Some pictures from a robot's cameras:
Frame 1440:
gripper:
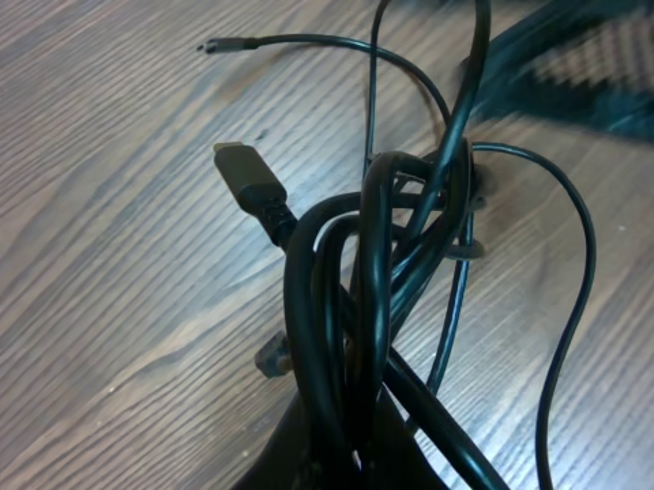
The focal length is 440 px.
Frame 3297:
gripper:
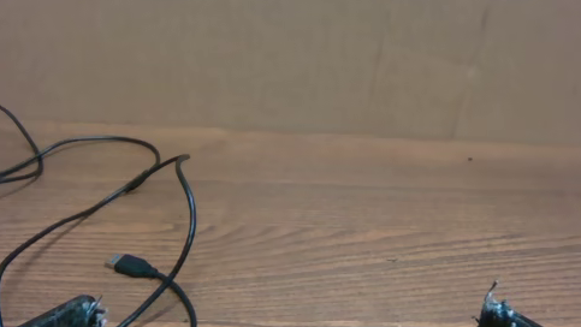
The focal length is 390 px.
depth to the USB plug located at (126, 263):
0.331 m.
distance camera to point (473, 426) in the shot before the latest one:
0.272 m.
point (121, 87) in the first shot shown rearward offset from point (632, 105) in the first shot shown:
0.177 m.
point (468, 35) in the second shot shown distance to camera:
0.576 m.
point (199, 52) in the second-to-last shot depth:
0.301 m.
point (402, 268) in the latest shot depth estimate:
0.356 m.
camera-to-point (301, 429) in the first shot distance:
0.070 m.
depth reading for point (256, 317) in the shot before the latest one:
0.277 m.
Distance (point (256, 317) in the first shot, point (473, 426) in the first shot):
0.152 m.
